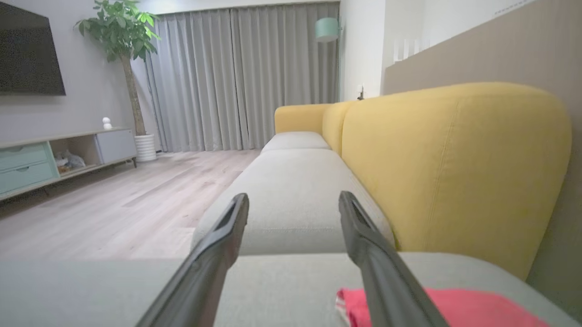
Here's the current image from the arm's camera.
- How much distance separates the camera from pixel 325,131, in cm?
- 229.6 centimetres.
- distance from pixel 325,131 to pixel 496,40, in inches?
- 66.4 inches.
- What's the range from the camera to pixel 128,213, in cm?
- 149.2 centimetres.
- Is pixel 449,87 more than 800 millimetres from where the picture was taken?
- No.
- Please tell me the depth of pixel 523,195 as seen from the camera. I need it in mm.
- 449 millimetres.
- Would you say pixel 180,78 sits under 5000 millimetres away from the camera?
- Yes.
